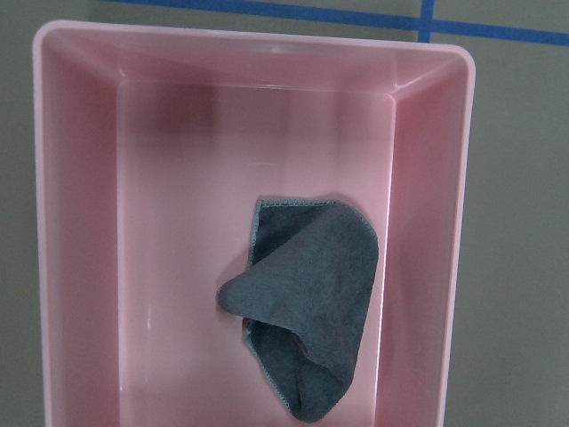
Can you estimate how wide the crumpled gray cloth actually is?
124 mm
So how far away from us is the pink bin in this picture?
288 mm
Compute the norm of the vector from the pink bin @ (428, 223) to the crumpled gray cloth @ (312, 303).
100 mm
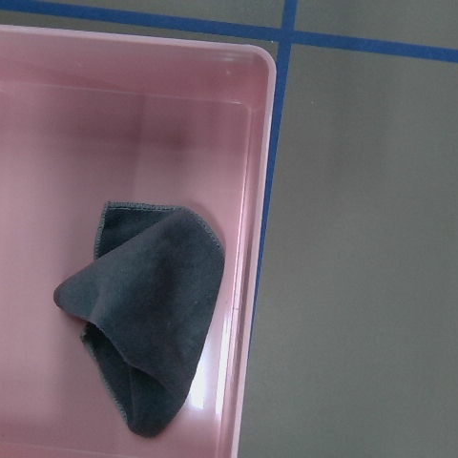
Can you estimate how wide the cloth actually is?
124 mm
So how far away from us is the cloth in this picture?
322 mm
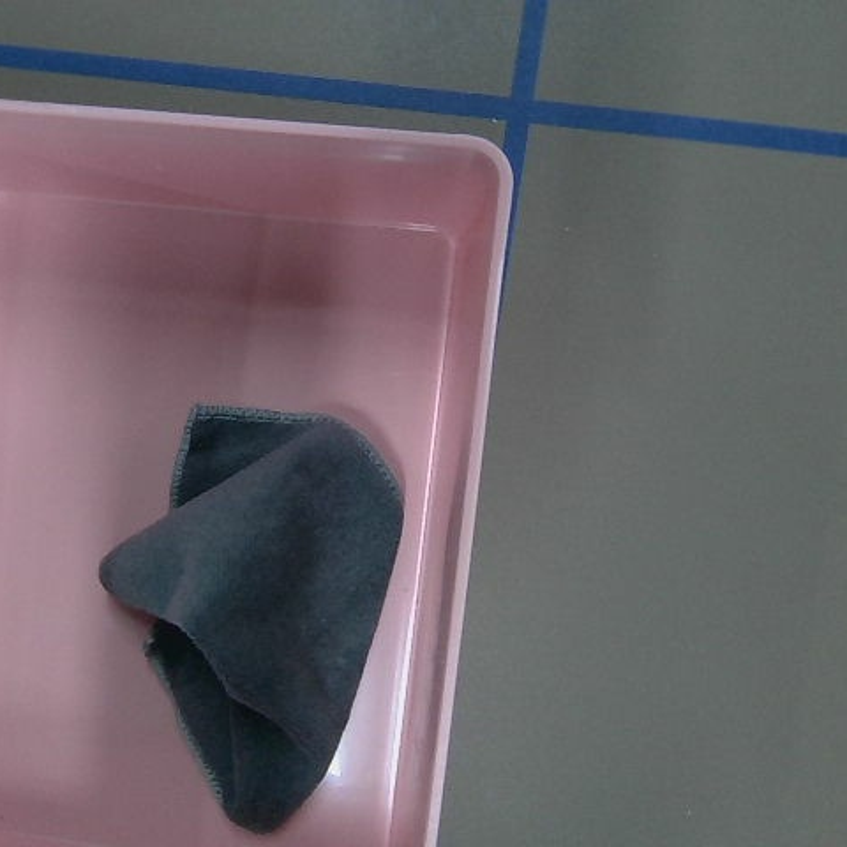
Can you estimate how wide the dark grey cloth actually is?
124 mm
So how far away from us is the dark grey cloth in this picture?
333 mm
